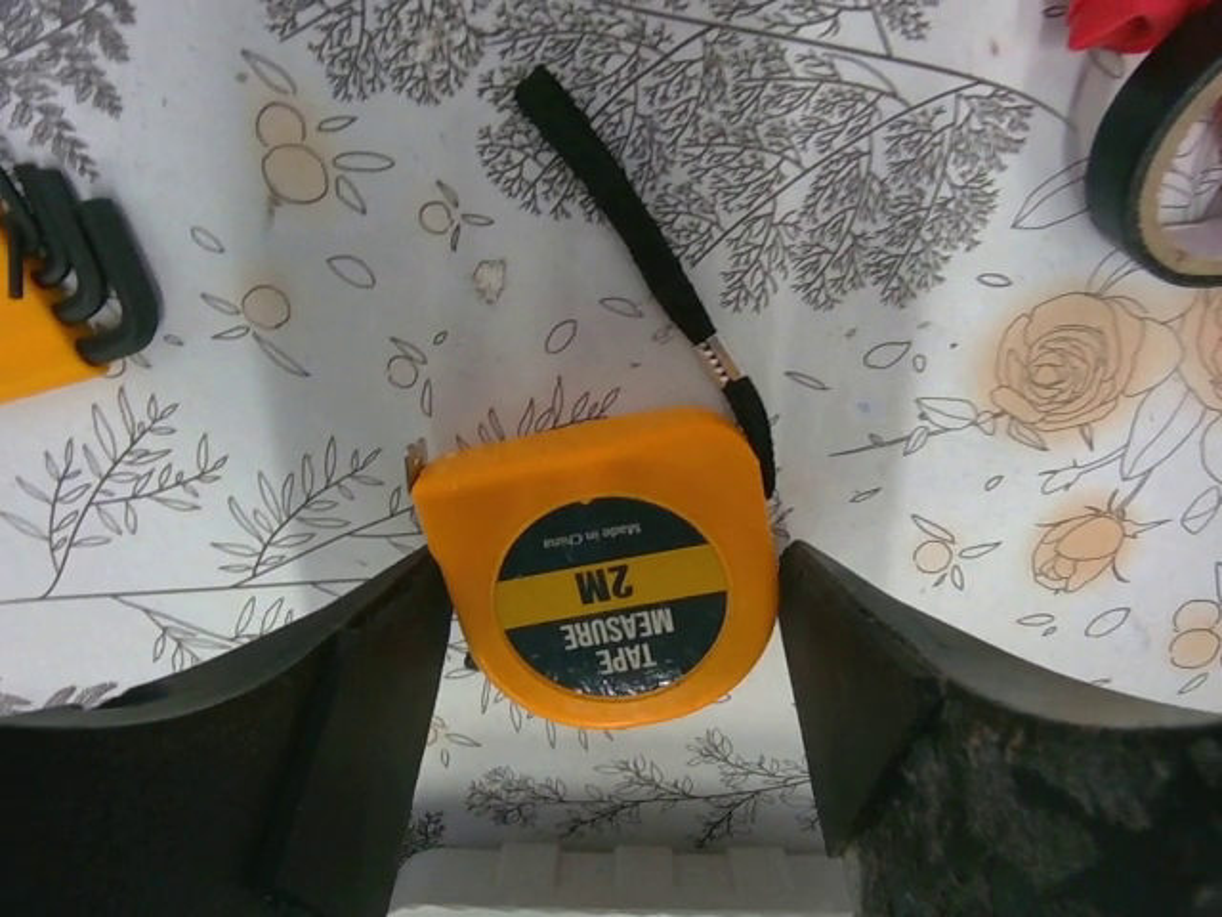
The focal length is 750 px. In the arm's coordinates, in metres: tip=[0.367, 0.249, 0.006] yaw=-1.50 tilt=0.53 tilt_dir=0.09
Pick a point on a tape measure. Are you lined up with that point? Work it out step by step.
Tape measure: at (604, 553)
Where the gripper would land: (614, 560)
Error right in the image ≈ -0.001 m
Error up in the image ≈ 0.010 m
Image right, in the arm's axes = (cos(yaw), sin(yaw)) = (cos(-1.50), sin(-1.50)) = (0.071, -0.997)
Image up, in the arm's axes = (-sin(yaw), cos(yaw)) = (0.997, 0.071)
Move = error right · image right + error up · image up = -0.001 · (0.071, -0.997) + 0.010 · (0.997, 0.071) = (0.010, 0.002) m
Goal = tip + move = (0.367, 0.249) + (0.010, 0.002) = (0.377, 0.251) m
Length of the move = √(0.010² + 0.002²) = 0.010 m
Lined up (within 0.02 m)? 0.010 < 0.02, so yes
